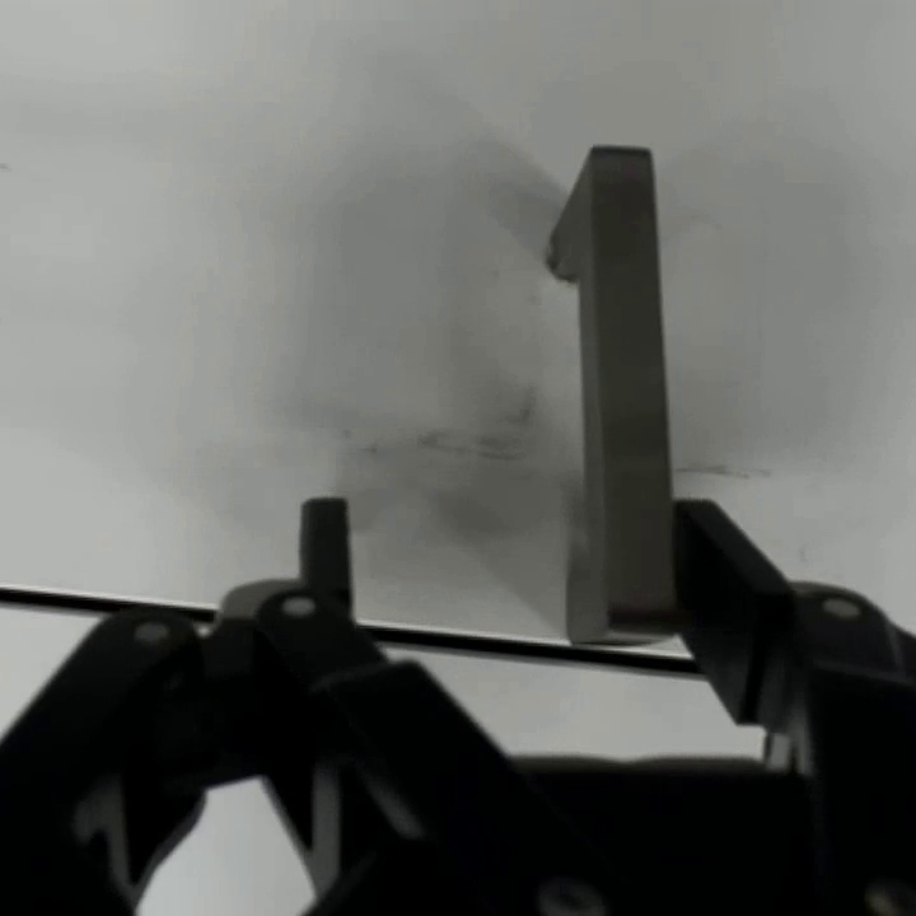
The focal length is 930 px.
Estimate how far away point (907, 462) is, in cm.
19.6
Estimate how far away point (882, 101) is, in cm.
21.3
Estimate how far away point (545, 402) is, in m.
0.196
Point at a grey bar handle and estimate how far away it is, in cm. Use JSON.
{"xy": [627, 381], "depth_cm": 16.1}
